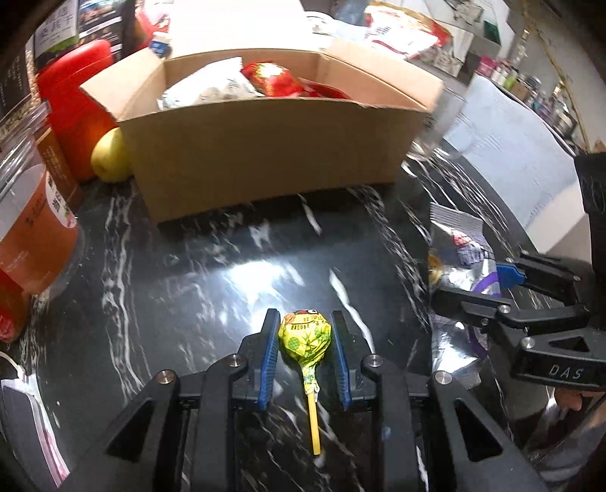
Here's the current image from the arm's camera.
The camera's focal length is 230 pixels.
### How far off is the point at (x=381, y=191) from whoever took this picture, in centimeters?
About 21.0 cm.

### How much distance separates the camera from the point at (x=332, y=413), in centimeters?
About 10.4 cm.

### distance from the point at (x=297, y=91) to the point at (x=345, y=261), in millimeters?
About 177 mm.

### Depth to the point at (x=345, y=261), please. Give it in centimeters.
About 15.8 cm.

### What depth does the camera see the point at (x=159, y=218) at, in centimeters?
About 14.8 cm.

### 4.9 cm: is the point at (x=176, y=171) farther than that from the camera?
Yep.

